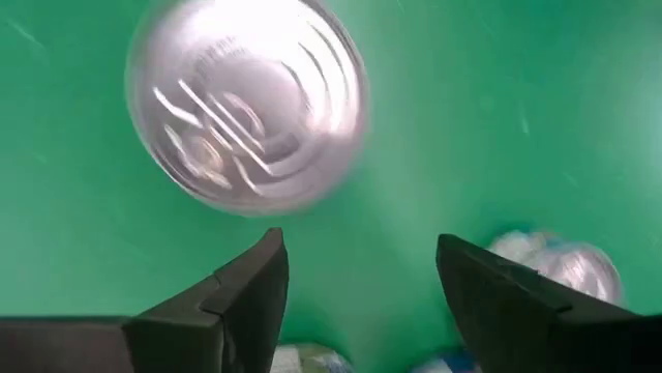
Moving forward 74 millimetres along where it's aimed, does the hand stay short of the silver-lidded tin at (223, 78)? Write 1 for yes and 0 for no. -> 0
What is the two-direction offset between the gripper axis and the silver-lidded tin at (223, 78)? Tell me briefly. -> Move the gripper 5.4 centimetres left and 5.0 centimetres up.
